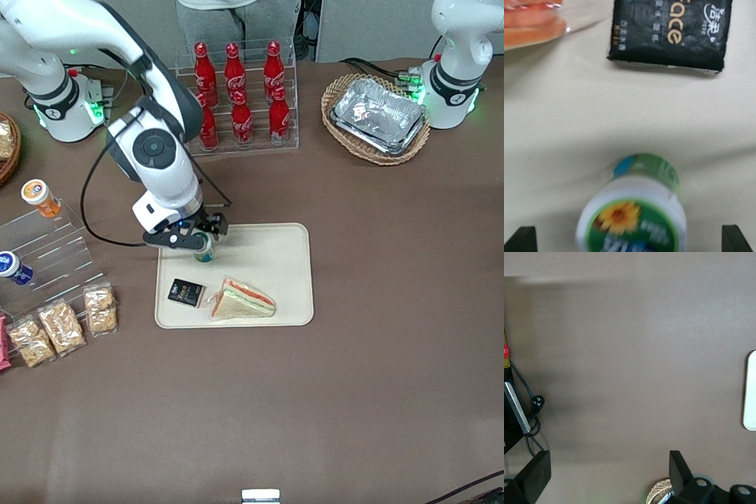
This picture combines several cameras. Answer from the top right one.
How far does the cream tray located at (510, 136) sit from the green gum located at (633, 230)?
Around 13.5 centimeters.

Which is nearest the camera out of the cream tray located at (510, 136) and the green gum located at (633, 230)?
The green gum.

What's the distance to the spot at pixel (508, 94) from the camera position?
Around 23.8 centimeters.

What's the spatial distance between the spot at pixel (620, 60) and the spot at pixel (599, 115)?
Around 4.9 centimeters.

Calculate the distance from the spot at pixel (616, 228) to the spot at pixel (690, 126).
Around 10.0 centimeters.

What's the depth of the spot at pixel (620, 60) in this frame?
Around 19.9 centimeters.

